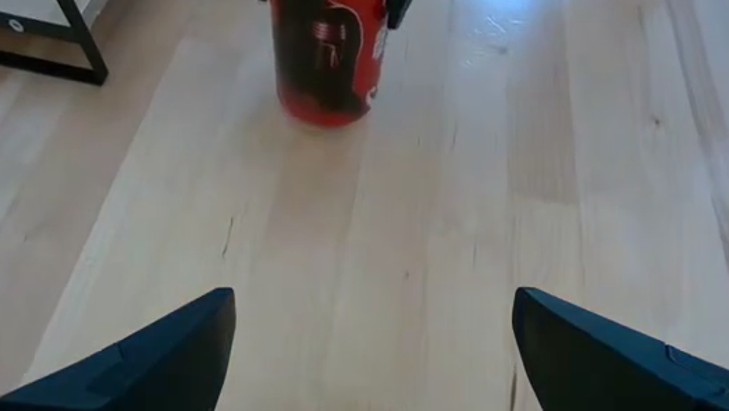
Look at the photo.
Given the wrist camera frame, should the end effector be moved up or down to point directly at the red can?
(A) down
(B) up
B
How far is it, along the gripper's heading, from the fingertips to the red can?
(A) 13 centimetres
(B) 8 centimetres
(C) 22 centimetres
A
